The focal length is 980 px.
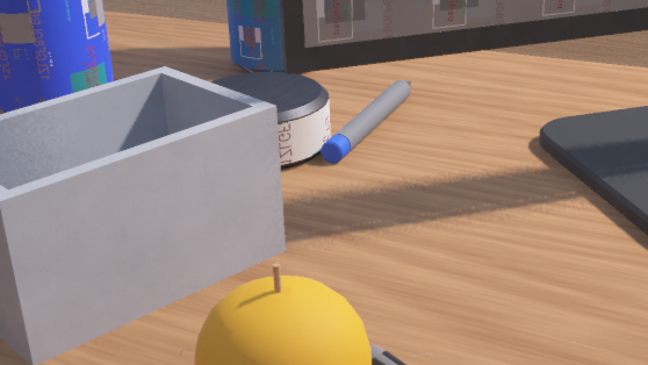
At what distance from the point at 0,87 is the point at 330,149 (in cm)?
24.1

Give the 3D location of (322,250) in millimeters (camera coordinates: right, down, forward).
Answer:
(-1, 33, 473)

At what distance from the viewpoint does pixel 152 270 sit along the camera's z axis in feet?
1.381

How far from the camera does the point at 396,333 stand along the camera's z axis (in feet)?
1.330

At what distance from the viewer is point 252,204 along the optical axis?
17.73 inches

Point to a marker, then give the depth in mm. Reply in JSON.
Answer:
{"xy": [365, 121], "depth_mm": 595}

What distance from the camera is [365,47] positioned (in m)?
0.450

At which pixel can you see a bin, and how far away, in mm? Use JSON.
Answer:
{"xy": [102, 213], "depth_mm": 395}

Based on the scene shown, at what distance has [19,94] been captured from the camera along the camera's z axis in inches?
25.33

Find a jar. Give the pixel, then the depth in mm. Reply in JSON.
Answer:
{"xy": [41, 22], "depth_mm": 623}

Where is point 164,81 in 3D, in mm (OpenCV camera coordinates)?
(-81, -51, 495)

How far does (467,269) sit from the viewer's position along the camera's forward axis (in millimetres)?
452

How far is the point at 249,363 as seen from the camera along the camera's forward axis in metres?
0.312

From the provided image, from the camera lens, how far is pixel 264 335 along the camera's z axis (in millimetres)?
314
